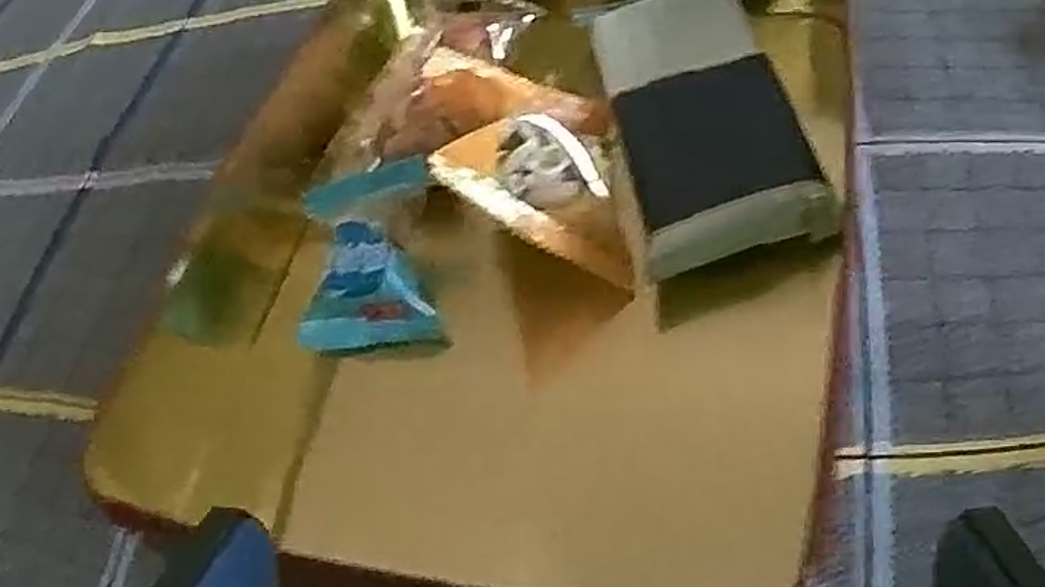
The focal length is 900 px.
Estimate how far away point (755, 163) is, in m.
0.255
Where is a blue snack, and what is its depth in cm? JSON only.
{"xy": [370, 303], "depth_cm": 25.2}
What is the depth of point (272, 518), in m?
0.231
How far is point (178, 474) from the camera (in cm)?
23.1
